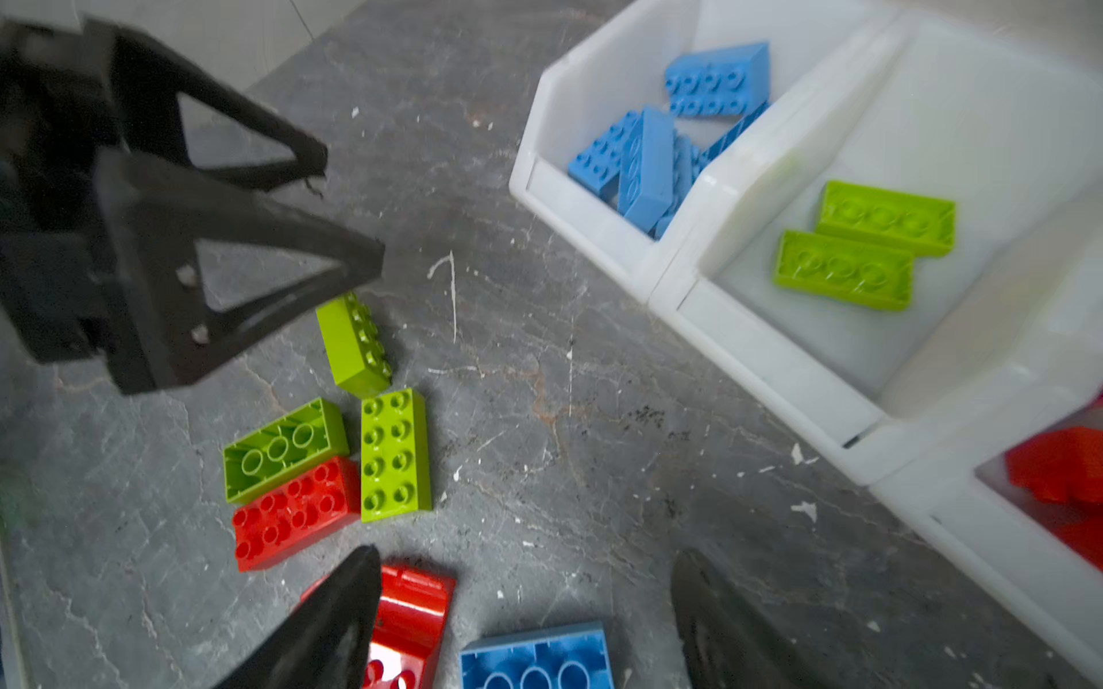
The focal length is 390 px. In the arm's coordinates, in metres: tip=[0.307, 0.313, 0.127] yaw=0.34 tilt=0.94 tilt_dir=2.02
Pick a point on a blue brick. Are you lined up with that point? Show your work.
Blue brick: pixel (537, 662)
Where the gripper would land, going straight down: (558, 555)
Gap right in the image ≈ -0.009 m
Gap up in the image ≈ -0.038 m
Image right, in the arm's axes = (cos(yaw), sin(yaw)) = (cos(0.34), sin(0.34)) = (0.943, 0.333)
Image up, in the arm's axes = (-sin(yaw), cos(yaw)) = (-0.333, 0.943)
Move = gap right * image right + gap up * image up = -0.009 * (0.943, 0.333) + (-0.038) * (-0.333, 0.943) = (0.004, -0.039) m
New position = tip + move = (0.307, 0.313) + (0.004, -0.039) = (0.311, 0.274) m
Distance to move = sqrt(0.004^2 + (-0.039)^2) = 0.039 m
Lined up (within 0.02 m)? 0.039 >= 0.02, so no
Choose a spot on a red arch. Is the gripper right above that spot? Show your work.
Red arch: pixel (411, 615)
Where the gripper would land, going straight down: (558, 555)
Gap right in the image ≈ -0.072 m
Gap up in the image ≈ -0.023 m
Image right, in the arm's axes = (cos(yaw), sin(yaw)) = (cos(0.34), sin(0.34)) = (0.943, 0.333)
Image up, in the arm's axes = (-sin(yaw), cos(yaw)) = (-0.333, 0.943)
Move = gap right * image right + gap up * image up = -0.072 * (0.943, 0.333) + (-0.023) * (-0.333, 0.943) = (-0.060, -0.046) m
New position = tip + move = (0.307, 0.313) + (-0.060, -0.046) = (0.247, 0.267) m
Distance to move = sqrt((-0.060)^2 + (-0.046)^2) = 0.076 m
Lined up (within 0.02 m)? 0.076 >= 0.02, so no
